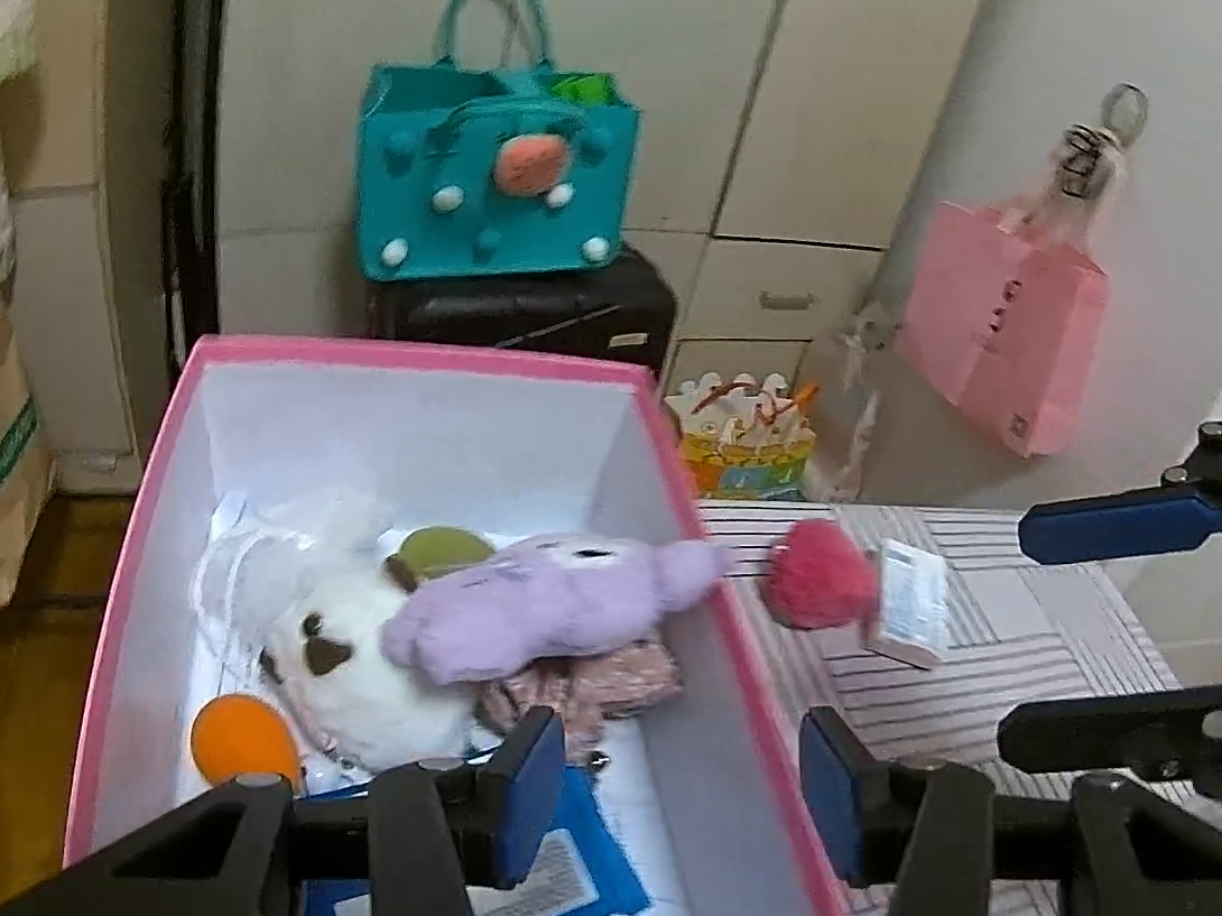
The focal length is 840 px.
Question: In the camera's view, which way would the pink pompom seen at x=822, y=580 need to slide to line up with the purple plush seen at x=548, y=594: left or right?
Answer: left

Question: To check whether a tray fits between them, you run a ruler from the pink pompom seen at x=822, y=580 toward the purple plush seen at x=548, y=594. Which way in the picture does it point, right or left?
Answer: left

